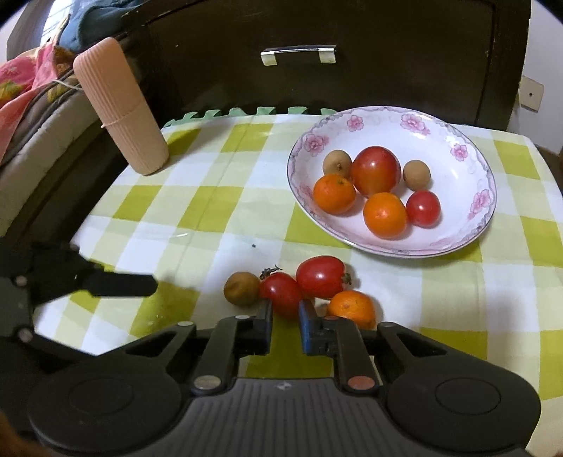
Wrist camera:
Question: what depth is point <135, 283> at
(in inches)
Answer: 6.3

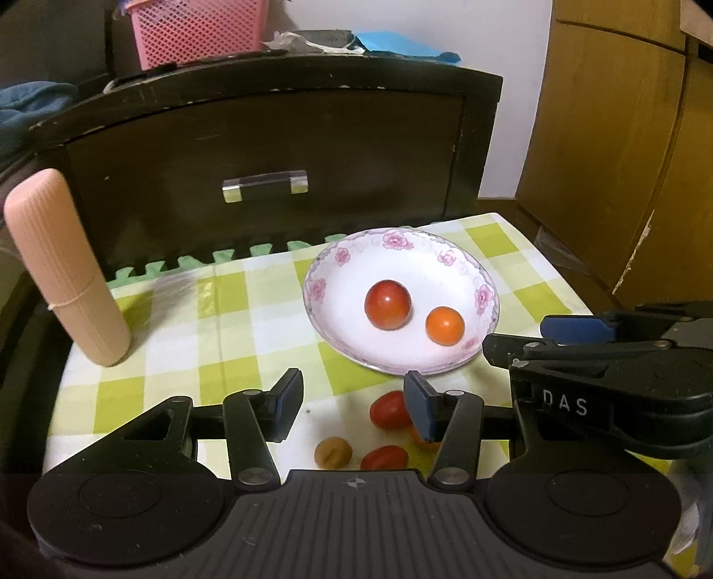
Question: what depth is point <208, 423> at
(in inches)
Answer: 3.6

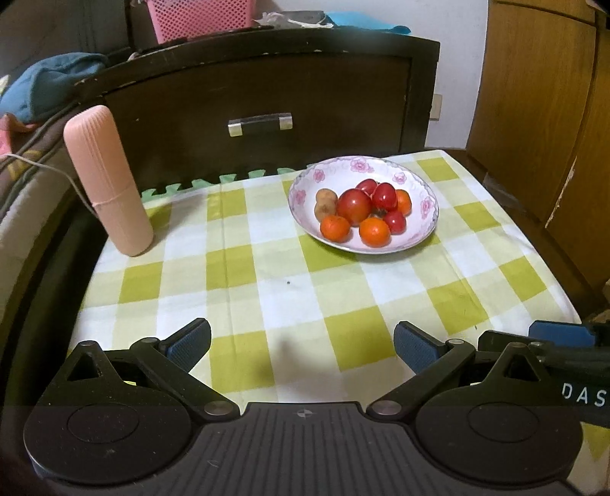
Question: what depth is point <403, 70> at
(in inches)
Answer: 13.4

